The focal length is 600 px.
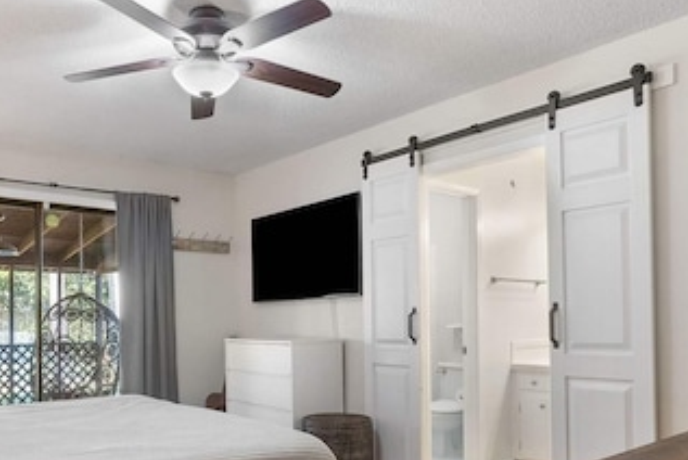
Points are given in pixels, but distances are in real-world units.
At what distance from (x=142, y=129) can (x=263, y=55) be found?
131cm

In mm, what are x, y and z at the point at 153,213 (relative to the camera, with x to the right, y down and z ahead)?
(-1518, -127, 4630)

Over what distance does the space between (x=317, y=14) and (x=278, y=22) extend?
163 millimetres

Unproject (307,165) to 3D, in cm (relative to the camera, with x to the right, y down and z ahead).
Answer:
(-32, -47, 477)

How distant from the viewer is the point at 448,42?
3.11 meters

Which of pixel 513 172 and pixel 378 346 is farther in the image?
pixel 513 172

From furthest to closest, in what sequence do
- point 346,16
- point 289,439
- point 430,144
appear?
1. point 430,144
2. point 346,16
3. point 289,439

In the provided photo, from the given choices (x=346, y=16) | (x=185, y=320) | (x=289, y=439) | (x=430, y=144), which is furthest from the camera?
(x=185, y=320)

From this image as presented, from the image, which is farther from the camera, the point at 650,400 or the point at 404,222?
the point at 404,222

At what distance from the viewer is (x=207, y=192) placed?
5.14m

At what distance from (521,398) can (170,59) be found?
361 cm

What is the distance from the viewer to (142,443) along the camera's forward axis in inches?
83.8

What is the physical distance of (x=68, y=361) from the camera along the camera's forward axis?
4.24 metres

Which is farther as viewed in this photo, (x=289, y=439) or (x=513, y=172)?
(x=513, y=172)

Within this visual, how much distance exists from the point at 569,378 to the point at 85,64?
9.43ft

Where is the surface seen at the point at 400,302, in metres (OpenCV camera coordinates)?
(0.34, 0.48, 3.97)

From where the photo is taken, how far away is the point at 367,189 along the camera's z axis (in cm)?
426

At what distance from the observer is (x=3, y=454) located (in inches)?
73.9

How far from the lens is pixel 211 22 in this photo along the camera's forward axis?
2472 millimetres

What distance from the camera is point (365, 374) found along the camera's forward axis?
4164 millimetres

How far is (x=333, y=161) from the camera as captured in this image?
4584 mm

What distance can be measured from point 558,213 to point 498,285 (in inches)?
64.4

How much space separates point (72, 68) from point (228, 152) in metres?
1.74
